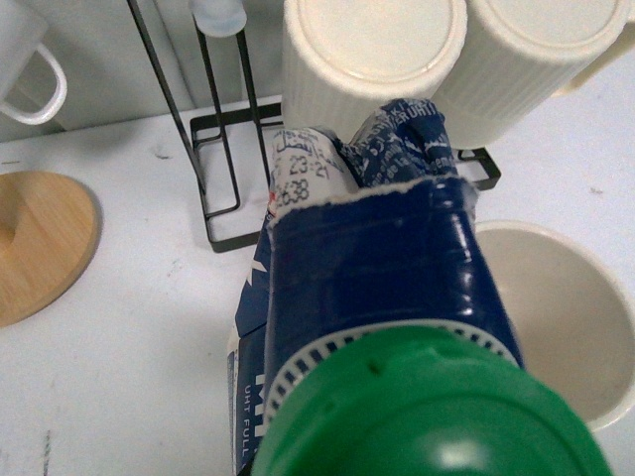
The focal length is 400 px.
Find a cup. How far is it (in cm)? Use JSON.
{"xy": [556, 317], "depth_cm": 22.7}
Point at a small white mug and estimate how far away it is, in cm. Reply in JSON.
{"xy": [18, 28], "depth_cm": 18.9}
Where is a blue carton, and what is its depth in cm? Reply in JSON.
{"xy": [377, 269], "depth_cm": 5.5}
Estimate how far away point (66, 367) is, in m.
0.238
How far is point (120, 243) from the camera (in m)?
0.284
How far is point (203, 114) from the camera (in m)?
0.352
